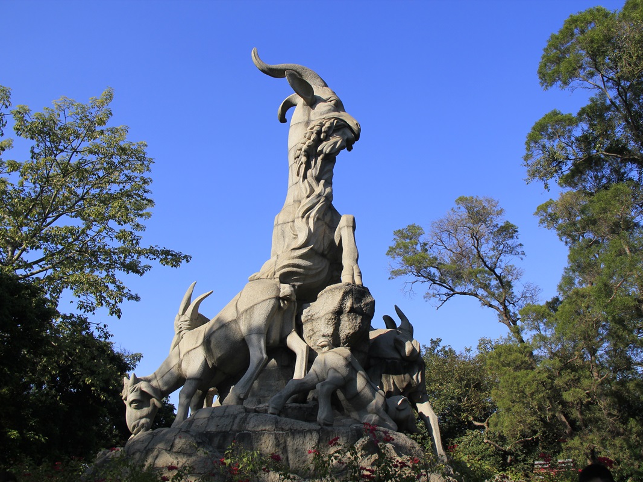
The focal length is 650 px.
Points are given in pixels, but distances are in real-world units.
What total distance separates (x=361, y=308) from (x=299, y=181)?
209 centimetres

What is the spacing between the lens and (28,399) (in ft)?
56.6

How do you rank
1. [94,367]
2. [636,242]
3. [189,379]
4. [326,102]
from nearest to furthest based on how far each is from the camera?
[189,379] → [326,102] → [94,367] → [636,242]

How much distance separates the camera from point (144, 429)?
23.3ft

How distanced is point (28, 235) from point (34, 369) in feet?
10.6

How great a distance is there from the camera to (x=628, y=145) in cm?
1743

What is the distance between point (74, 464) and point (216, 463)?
4.25 feet

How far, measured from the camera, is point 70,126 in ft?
52.1

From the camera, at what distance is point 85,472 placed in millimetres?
6117

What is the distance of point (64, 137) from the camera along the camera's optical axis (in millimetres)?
15770

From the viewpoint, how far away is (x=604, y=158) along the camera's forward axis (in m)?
19.3

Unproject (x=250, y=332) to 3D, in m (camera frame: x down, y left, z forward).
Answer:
(1.01, 0.78, 7.22)

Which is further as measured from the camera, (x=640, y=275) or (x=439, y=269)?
(x=439, y=269)

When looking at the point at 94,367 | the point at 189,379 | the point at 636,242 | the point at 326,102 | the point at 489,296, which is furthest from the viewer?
the point at 489,296

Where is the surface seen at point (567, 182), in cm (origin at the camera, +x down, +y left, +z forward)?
(-181, -768, 2029)

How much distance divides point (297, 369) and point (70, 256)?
9760mm

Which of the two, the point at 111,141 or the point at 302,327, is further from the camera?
the point at 111,141

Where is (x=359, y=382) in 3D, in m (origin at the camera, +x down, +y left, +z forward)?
(1.43, -0.38, 6.57)

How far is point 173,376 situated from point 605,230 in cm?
1490

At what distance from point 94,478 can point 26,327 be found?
8.27 m

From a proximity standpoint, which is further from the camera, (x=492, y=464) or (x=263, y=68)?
(x=492, y=464)

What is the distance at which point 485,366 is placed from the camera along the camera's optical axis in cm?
2294

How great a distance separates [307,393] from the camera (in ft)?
21.9
